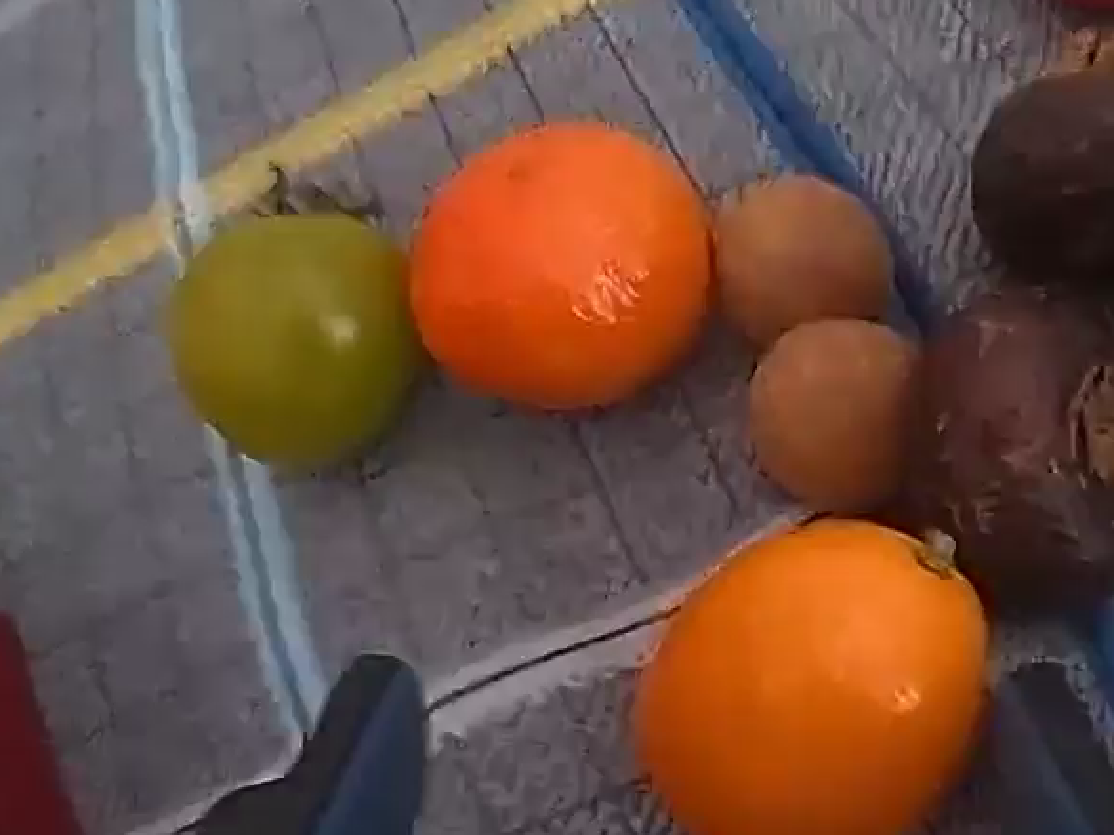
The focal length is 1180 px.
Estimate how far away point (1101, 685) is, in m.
0.127
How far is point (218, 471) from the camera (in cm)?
16.7
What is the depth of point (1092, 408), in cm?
11.9
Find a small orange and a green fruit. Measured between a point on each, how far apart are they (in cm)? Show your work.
Small orange: pixel (807, 706), depth ≈ 10.3 cm
Green fruit: pixel (288, 319), depth ≈ 14.3 cm
Difference across the image ≈ 7.2 cm
Depth difference = 14.3 - 10.3 = 4.0 cm
Distance = √(difference across the image² + depth difference²) = √(7.2² + 4.0²) = 8.2 cm
